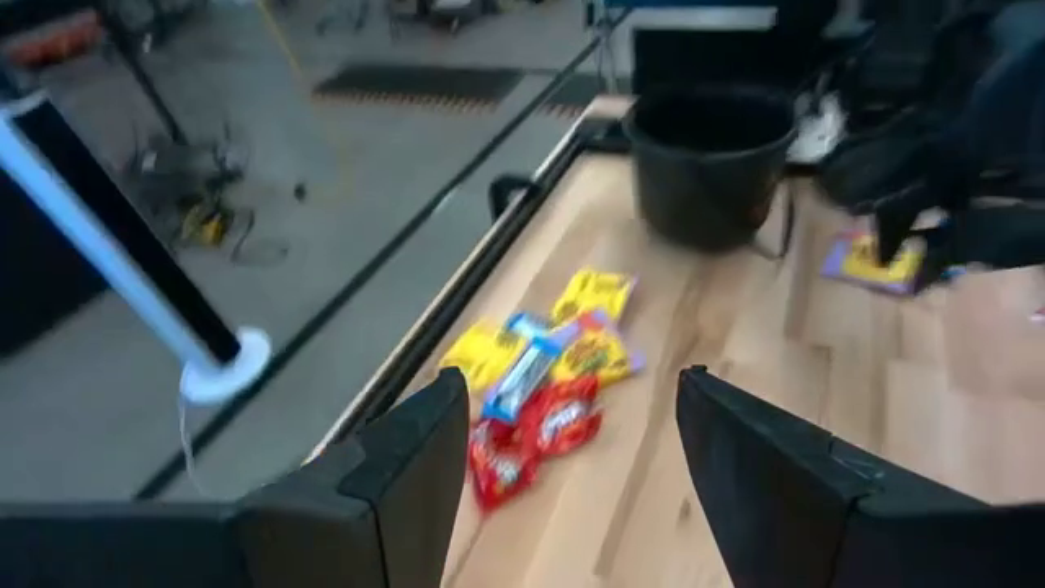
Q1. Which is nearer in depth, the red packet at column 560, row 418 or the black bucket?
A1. The red packet.

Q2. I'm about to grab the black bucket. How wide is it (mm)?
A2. 142 millimetres.

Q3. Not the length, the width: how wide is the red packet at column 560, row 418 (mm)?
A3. 68 millimetres.

